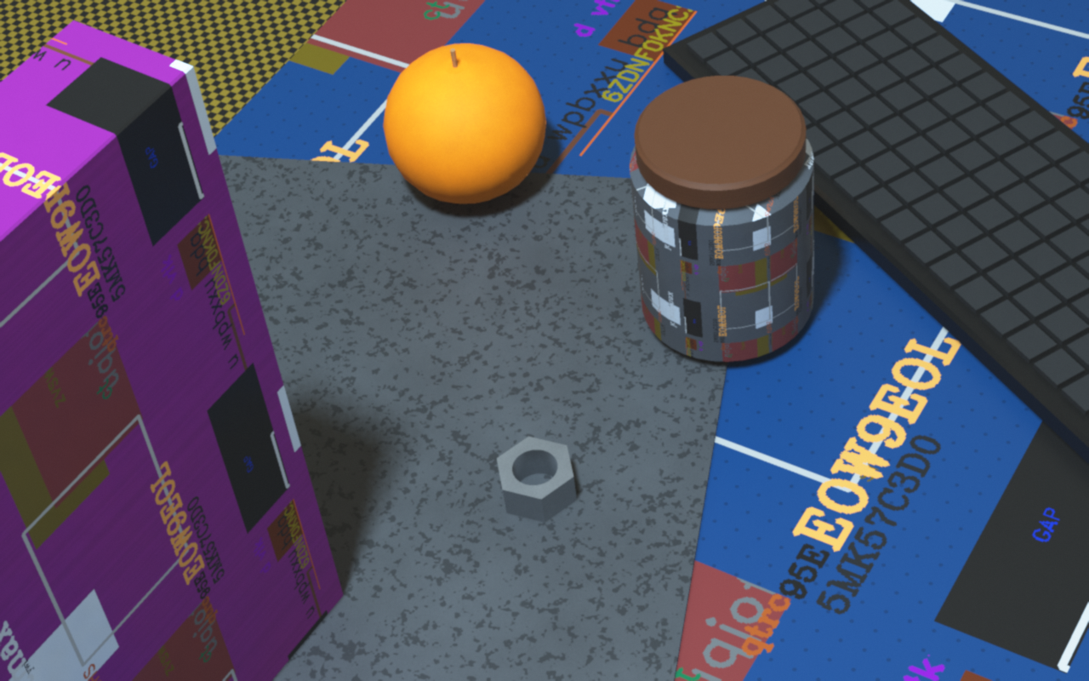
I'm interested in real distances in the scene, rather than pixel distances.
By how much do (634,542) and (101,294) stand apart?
30.8cm

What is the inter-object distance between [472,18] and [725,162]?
0.316 m

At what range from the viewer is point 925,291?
3.215 feet

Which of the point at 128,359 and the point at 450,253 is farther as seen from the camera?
the point at 450,253

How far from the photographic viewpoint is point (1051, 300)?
963 mm

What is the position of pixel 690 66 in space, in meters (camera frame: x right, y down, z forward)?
(0.078, -0.146, 1.106)

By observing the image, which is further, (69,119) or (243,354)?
(243,354)

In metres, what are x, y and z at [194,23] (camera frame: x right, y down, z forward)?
(-0.409, -0.370, 2.418)

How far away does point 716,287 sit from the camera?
3.058 ft

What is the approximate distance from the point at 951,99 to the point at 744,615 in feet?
1.075

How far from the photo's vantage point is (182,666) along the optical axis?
2.666ft

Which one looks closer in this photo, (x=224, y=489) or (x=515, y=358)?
(x=224, y=489)

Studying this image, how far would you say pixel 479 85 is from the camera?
1016 millimetres

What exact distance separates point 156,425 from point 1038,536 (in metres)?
0.387

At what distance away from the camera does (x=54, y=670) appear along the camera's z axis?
0.741 meters

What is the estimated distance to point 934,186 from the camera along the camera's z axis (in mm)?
1025

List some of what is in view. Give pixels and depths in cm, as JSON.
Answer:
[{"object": "nut", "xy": [532, 463], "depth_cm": 93.5}]

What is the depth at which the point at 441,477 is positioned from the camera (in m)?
0.945
